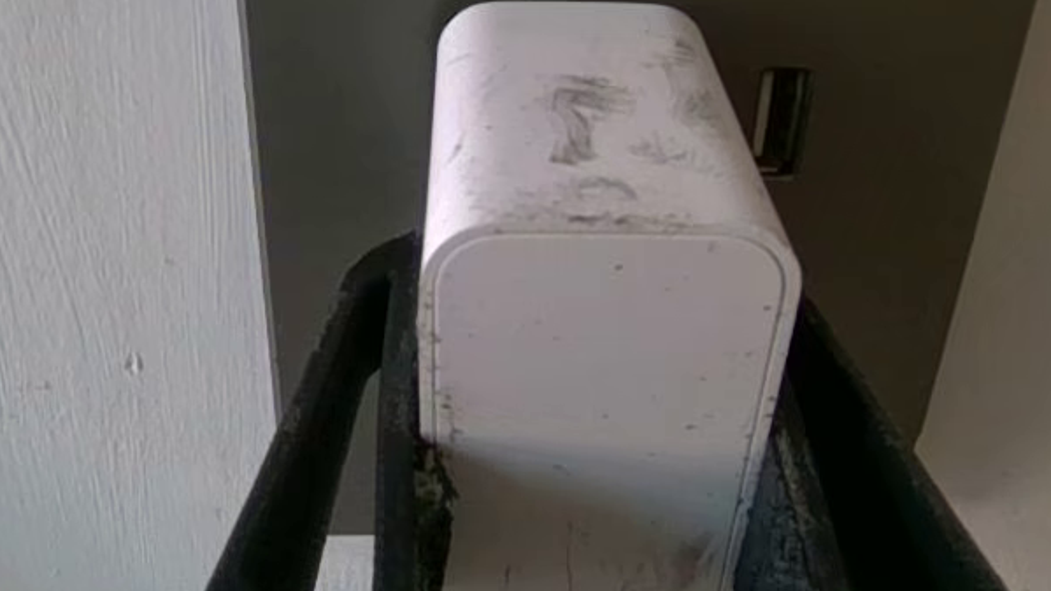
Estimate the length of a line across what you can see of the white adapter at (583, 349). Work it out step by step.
Real size ≈ 3.0 cm
Opposite edges: (419, 347), (784, 353)
Apparent size = √((784 − 419)² + (353 − 347)²) = 365 px
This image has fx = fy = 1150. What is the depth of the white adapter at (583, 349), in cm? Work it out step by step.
Depth = focal length × real size ÷ apparent size = 1150 × 3.0 ÷ 365 = 9.5 cm
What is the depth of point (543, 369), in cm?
9.6
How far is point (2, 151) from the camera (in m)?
0.139
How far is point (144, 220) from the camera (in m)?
0.143
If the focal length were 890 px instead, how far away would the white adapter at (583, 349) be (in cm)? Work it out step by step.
Depth = focal length × real size ÷ apparent size = 890 × 3.0 ÷ 365 = 7.3 cm
